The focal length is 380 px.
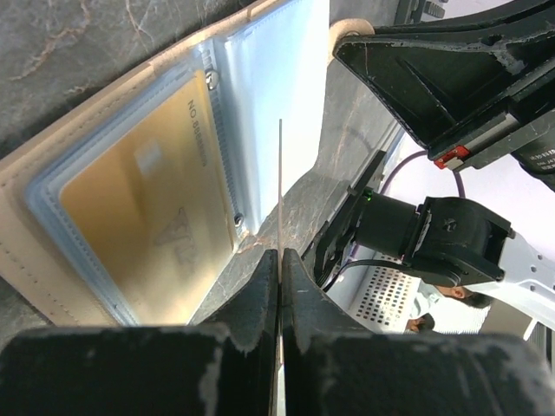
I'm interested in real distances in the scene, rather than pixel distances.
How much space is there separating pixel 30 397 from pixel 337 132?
275mm

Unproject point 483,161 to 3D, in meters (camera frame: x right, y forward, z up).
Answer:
(0.114, 0.205, 0.026)

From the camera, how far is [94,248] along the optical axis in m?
0.096

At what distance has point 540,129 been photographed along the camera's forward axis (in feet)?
0.592

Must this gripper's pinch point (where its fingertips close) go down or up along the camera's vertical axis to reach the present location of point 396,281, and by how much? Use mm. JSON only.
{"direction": "down", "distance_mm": 130}

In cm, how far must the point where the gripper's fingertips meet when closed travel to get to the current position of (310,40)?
9.5

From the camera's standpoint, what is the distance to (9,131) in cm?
7.8

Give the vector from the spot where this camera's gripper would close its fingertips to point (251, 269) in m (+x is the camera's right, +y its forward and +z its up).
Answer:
(-0.016, 0.075, -0.018)

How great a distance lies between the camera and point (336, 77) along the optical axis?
24.1cm

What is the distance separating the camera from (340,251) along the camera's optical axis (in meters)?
0.381

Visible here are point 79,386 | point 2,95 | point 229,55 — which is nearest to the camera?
point 79,386

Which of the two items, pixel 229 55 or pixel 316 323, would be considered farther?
pixel 229 55

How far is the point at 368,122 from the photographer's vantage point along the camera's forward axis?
0.371m

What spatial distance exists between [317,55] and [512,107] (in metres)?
0.101

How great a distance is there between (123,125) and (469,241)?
34.1 cm

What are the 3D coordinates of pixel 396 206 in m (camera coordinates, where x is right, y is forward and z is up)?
(0.127, 0.397, 0.001)

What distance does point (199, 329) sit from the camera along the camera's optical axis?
0.113 ft

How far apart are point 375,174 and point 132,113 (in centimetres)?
39.2

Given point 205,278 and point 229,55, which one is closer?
point 229,55

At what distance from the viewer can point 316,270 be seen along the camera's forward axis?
36.5cm

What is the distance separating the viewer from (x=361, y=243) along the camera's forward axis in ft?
1.361

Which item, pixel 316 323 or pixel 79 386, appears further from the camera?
pixel 316 323

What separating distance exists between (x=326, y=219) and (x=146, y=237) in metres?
0.247

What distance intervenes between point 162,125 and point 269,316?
60 millimetres

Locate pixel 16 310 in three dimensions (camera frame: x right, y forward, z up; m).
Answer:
(-0.064, 0.093, -0.025)

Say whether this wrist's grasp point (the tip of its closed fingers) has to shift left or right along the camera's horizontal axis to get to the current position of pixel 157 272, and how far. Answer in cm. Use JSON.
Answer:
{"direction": "left", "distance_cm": 4.1}

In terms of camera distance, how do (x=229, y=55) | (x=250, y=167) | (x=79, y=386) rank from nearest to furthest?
(x=79, y=386), (x=229, y=55), (x=250, y=167)
